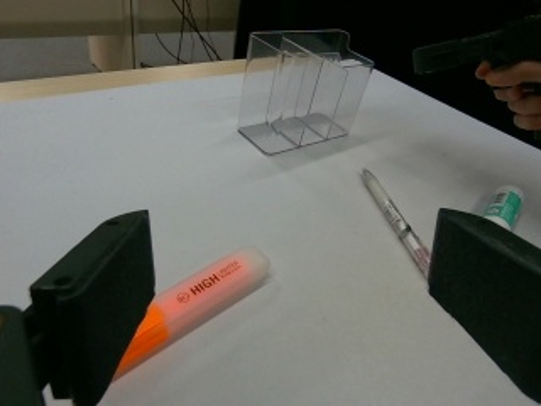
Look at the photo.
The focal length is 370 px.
The photo places the orange highlighter @ [202, 296] at a depth of 21.6 centimetres.
The range from the camera to the pen @ [396, 220] is 31.9 centimetres.
Measured in 3D, the distance from the orange highlighter @ [202, 296] to the white glue stick @ [499, 205] is 27.6 centimetres.
